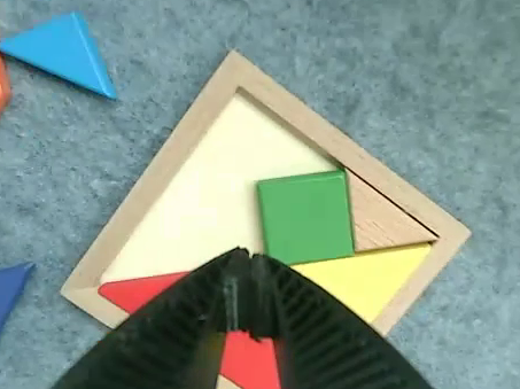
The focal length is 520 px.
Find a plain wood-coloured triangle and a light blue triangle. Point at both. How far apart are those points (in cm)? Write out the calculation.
Plain wood-coloured triangle: at (386, 218), depth ≈ 20.7 cm
Light blue triangle: at (60, 52), depth ≈ 19.3 cm
Offset across the image ≈ 13.9 cm
Depth offset = 20.7 − 19.3 = 1.4 cm
Distance = √(offset across the image² + depth offset²) = √(13.9² + 1.4²) = 14.0 cm
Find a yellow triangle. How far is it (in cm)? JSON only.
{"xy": [364, 275], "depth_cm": 21.1}
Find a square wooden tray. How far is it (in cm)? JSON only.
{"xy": [158, 179], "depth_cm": 20.4}
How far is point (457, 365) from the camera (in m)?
0.228
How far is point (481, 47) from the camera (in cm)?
20.4
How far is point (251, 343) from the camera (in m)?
0.216
